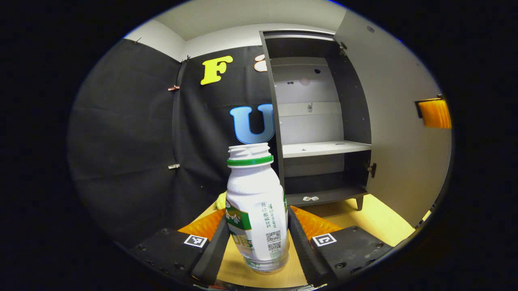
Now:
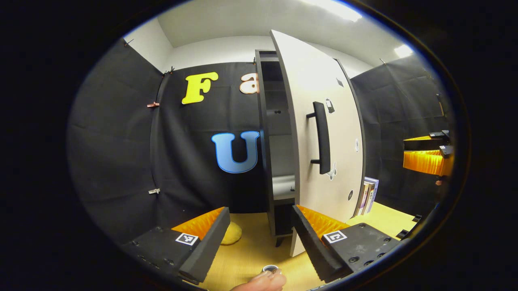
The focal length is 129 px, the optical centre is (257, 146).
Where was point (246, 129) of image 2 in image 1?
[262, 102]
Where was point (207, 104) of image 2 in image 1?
[224, 83]
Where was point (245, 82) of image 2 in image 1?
[259, 62]
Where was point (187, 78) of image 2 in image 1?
[204, 63]
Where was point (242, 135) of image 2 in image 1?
[259, 107]
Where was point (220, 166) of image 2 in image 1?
[238, 138]
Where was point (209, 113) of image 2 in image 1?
[227, 91]
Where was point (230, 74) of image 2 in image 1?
[244, 56]
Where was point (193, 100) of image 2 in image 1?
[211, 81]
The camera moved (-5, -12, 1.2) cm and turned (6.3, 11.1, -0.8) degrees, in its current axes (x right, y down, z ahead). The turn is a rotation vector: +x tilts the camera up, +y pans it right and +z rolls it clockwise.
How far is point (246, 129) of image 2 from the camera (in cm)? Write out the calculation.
Same point in image 1: (262, 102)
Lens distortion: too large to triangulate
Estimated depth ≈ 87.9 cm
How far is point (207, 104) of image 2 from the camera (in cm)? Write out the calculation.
Same point in image 1: (224, 83)
Lens distortion: too large to triangulate
Estimated depth ≈ 85.4 cm
